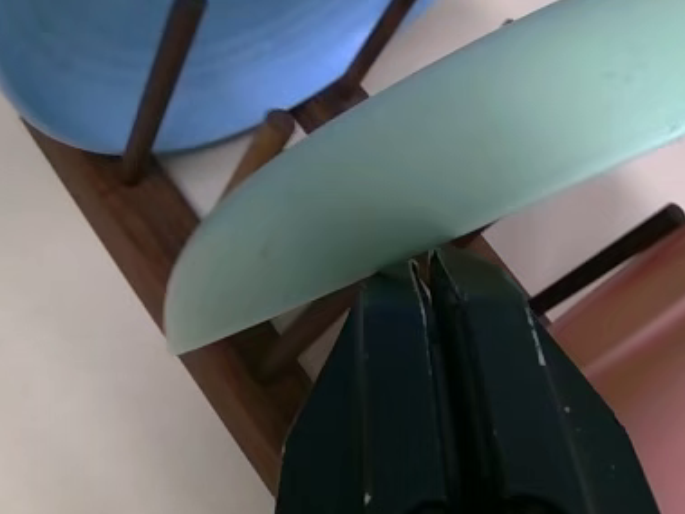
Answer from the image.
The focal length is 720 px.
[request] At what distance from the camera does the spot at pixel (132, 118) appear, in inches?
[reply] about 8.4 inches
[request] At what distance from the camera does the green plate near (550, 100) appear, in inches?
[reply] about 3.2 inches
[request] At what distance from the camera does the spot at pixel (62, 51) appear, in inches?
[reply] about 6.9 inches
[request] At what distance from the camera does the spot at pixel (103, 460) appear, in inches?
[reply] about 8.0 inches
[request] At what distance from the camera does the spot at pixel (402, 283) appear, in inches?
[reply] about 3.4 inches
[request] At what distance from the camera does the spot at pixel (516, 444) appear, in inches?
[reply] about 2.4 inches
